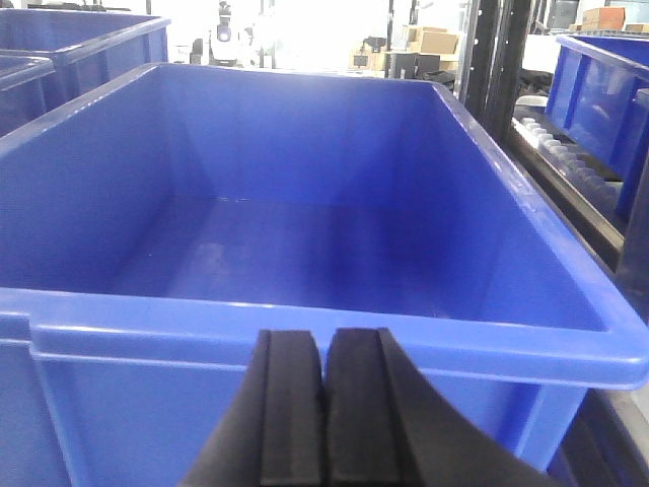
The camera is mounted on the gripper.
Is pixel (196,224) more in the foreground than pixel (463,461)? Answer in JSON.
Answer: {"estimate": false}
Now determine: pixel (218,109) or pixel (471,25), which is farther from the camera? Answer in JSON.
Answer: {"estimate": "pixel (471,25)"}
I need to know: is pixel (552,299) over 40 centimeters from the camera? Answer in JSON.
Answer: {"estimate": false}
Quick sanity check: pixel (503,462) more than 17 centimeters out from the camera? Answer in JSON.
Answer: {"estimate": false}
